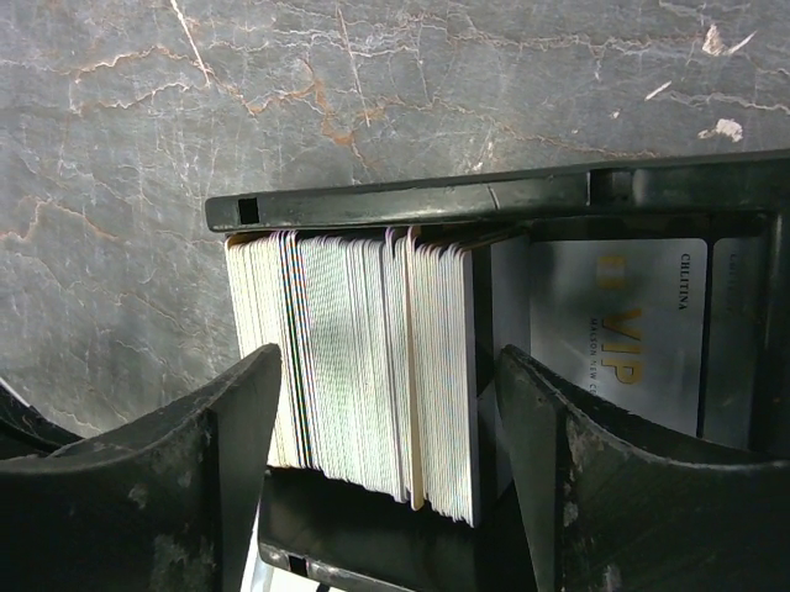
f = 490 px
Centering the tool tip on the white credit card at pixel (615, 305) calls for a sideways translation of 0.079m to the right.
